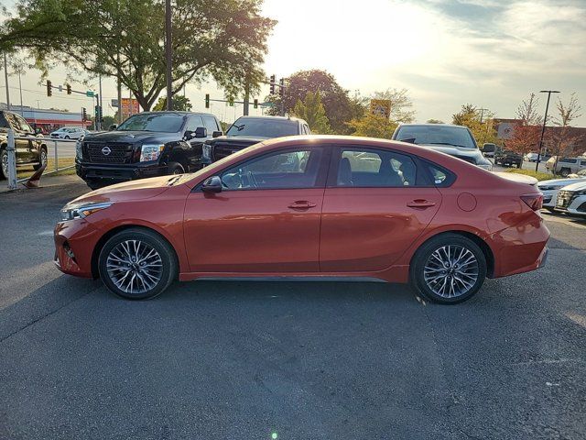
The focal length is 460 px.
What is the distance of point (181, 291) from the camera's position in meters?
4.83

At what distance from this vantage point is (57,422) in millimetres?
2674

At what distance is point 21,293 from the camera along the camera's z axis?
462cm

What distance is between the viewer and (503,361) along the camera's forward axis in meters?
3.55

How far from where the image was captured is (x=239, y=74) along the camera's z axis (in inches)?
1006

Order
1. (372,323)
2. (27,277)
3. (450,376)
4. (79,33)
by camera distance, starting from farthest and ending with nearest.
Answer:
(79,33) > (27,277) > (372,323) > (450,376)

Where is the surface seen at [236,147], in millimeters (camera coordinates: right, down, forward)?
(-1184, -1531, 9688)

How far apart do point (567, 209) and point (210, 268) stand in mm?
9824

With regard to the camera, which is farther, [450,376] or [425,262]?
[425,262]

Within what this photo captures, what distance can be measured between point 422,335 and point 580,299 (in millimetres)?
2285

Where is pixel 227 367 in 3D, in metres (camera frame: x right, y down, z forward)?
(-0.48, 1.07, 3.35)

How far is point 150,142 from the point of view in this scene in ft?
32.6

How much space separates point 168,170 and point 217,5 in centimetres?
1700

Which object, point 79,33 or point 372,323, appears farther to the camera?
point 79,33

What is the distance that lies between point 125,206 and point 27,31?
548 inches

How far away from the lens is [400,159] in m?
4.64

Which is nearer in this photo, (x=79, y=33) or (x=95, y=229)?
(x=95, y=229)

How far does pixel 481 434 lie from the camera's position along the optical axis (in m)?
2.68

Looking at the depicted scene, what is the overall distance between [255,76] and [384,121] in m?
9.93

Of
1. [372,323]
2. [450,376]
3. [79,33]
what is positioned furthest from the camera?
[79,33]

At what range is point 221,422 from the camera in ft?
8.93

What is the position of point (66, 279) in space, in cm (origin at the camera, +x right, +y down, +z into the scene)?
(-252, 66, 512)

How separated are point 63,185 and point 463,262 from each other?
1168 cm
